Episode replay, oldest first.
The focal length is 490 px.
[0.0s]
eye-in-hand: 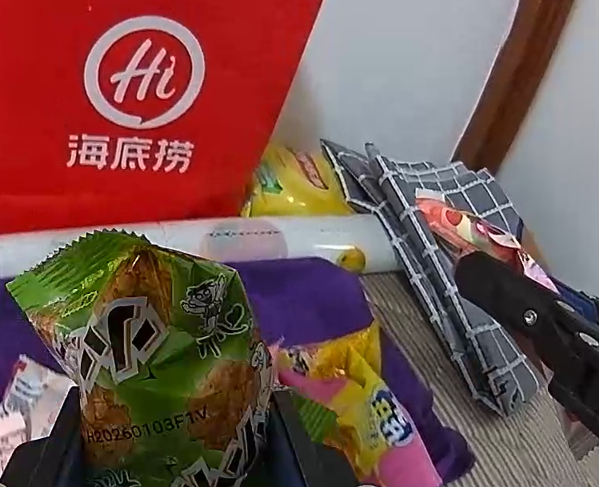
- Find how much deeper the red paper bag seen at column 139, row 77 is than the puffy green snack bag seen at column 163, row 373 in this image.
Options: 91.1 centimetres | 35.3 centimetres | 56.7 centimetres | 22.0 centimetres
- 22.0 centimetres
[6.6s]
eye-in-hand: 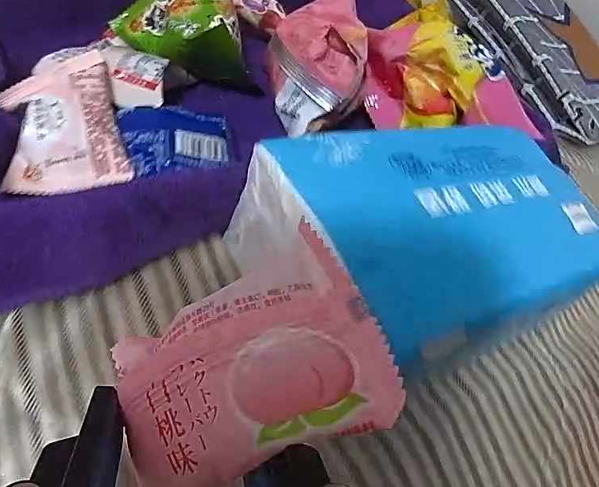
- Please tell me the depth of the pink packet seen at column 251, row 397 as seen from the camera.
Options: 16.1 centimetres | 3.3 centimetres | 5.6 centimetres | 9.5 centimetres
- 9.5 centimetres
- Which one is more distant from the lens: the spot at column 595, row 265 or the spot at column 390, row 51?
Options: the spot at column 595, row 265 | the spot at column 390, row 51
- the spot at column 390, row 51
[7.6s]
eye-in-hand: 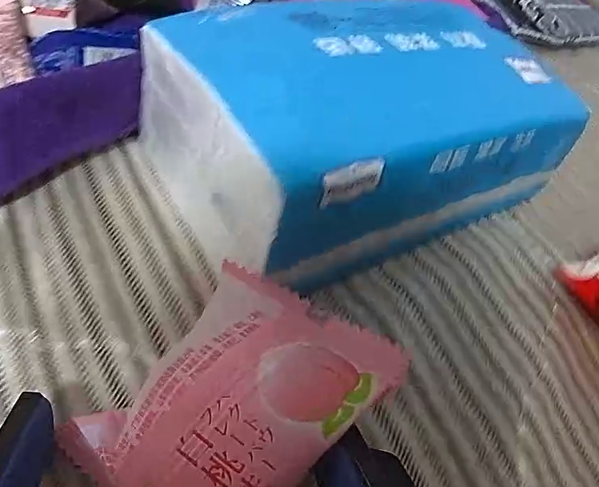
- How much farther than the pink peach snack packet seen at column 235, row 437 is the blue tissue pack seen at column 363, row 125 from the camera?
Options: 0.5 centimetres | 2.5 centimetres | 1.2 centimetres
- 2.5 centimetres
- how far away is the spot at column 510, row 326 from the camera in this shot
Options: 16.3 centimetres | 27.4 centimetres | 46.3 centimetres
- 16.3 centimetres
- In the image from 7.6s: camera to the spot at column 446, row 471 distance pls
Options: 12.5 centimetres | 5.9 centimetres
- 12.5 centimetres
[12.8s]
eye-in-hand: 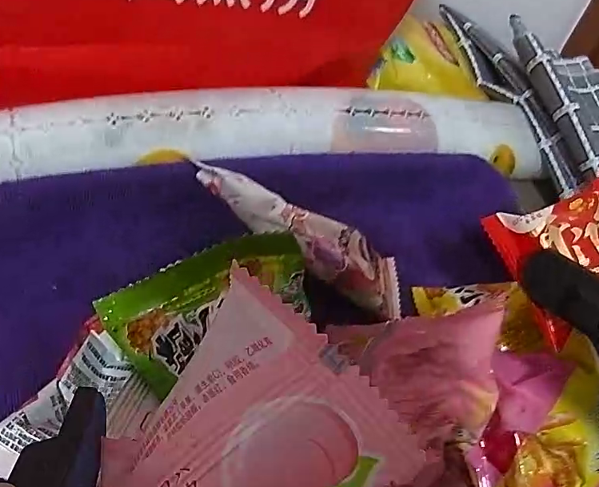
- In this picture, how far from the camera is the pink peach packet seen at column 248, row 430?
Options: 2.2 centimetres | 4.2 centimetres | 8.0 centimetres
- 8.0 centimetres
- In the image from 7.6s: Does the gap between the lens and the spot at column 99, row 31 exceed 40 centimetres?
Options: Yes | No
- No
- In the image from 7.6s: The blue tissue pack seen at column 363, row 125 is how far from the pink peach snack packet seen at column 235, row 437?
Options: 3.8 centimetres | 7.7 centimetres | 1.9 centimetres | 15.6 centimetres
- 7.7 centimetres
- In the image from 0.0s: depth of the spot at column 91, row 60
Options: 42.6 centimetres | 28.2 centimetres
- 28.2 centimetres
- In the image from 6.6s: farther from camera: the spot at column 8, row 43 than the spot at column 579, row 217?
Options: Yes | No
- Yes
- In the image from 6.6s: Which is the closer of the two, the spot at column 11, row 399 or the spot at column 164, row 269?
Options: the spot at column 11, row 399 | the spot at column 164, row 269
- the spot at column 11, row 399
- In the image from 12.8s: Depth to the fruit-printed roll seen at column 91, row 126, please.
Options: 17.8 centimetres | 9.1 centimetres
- 17.8 centimetres
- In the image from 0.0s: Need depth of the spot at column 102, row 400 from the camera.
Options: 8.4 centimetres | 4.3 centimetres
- 8.4 centimetres
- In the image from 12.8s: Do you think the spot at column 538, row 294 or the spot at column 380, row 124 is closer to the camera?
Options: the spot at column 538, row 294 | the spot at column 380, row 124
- the spot at column 538, row 294
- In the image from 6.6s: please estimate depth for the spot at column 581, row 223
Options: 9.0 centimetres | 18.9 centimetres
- 18.9 centimetres
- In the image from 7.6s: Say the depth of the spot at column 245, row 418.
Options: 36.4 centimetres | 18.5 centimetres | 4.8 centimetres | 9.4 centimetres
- 9.4 centimetres
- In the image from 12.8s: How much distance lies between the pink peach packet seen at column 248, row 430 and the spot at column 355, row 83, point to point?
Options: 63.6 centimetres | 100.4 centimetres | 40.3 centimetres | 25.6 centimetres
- 25.6 centimetres
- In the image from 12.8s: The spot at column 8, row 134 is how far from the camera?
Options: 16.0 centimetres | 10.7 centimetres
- 16.0 centimetres
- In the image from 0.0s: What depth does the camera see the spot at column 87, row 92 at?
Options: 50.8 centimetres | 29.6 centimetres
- 29.6 centimetres
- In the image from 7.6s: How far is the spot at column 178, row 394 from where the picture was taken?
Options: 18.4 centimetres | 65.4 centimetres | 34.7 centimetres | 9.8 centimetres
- 9.8 centimetres
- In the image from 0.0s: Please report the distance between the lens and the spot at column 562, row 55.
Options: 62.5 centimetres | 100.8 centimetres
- 62.5 centimetres
